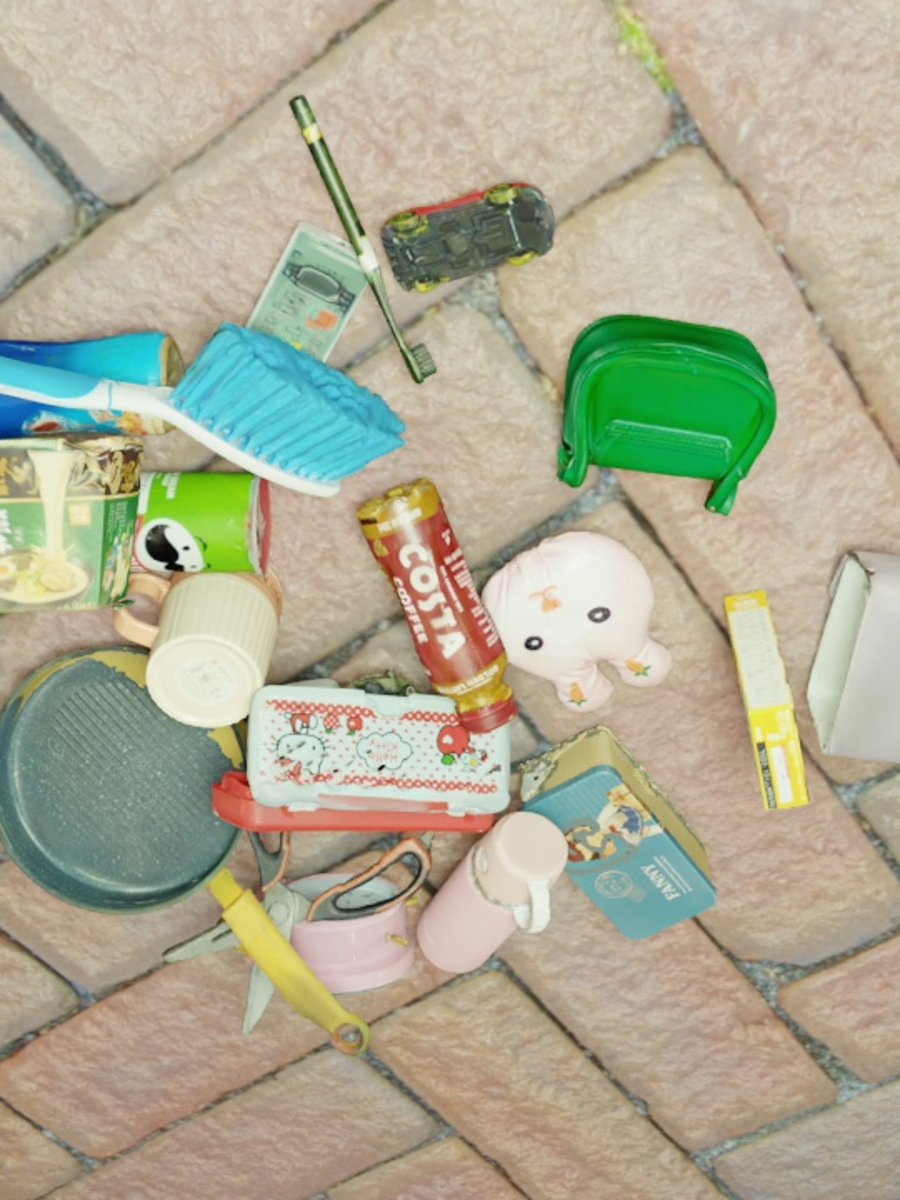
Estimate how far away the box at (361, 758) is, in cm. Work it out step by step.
Edges: (213, 788), (509, 786)
Real size across the view ≈ 20.7 cm
Size in the image = √((509 − 213)² + (788 − 786)²) = 296 px
Focal length ≈ 1530 px
Distance from the camera = focal length × real size ÷ size in the image = 1530 × 20.7 ÷ 296 = 107.0 cm
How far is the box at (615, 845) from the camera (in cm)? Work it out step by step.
Edges: (548, 750), (685, 920)
Real size across the view ≈ 16.9 cm
Size in the image = √((685 − 548)² + (920 − 750)²) = 218 px
Distance from the camera = focal length × real size ÷ size in the image = 1530 × 16.9 ÷ 218 = 118.6 cm
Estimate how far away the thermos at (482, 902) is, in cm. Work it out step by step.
Edges: (555, 824), (442, 971)
Real size across the view ≈ 14.0 cm
Size in the image = √((555 − 442)² + (971 − 824)²) = 185 px
Distance from the camera = focal length × real size ÷ size in the image = 1530 × 14.0 ÷ 185 = 115.8 cm
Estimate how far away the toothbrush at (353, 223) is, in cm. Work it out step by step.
Edges: (292, 98), (426, 377)
Real size across the view ≈ 18.8 cm
Size in the image = √((426 − 292)² + (377 − 98)²) = 310 px
Distance from the camera = focal length × real size ÷ size in the image = 1530 × 18.8 ÷ 310 = 92.8 cm
